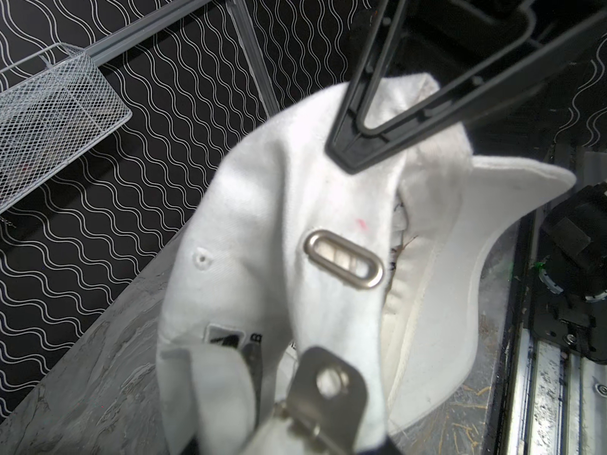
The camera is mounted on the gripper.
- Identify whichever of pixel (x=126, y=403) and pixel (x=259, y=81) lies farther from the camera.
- Comparing pixel (x=259, y=81) and pixel (x=126, y=403), the more distant object is pixel (x=259, y=81).
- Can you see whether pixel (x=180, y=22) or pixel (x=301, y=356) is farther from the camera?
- Of the two, pixel (x=180, y=22) and pixel (x=301, y=356), the farther is pixel (x=180, y=22).
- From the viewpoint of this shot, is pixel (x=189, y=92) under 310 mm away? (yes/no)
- no
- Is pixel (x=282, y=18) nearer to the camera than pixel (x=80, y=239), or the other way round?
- Of pixel (x=80, y=239) and pixel (x=282, y=18), the lower depth value goes to pixel (x=80, y=239).
